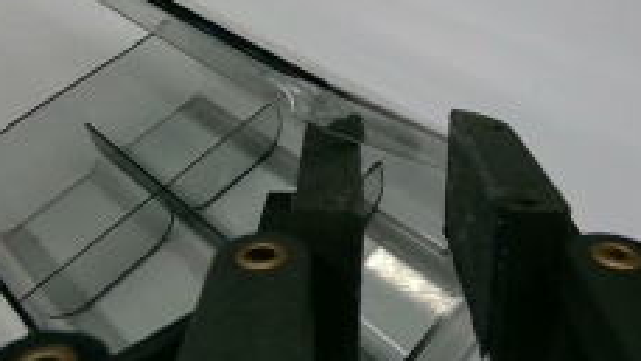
[INFO] lens-to-spot at pixel (438, 300) distance: 215 millimetres.
[INFO] the spot at pixel (132, 328) z distance from camera: 228 millimetres.
[INFO] depth at the spot at pixel (239, 20): 343 millimetres.
[INFO] line length the spot at pixel (82, 298) to the spot at pixel (60, 124): 73 millimetres.
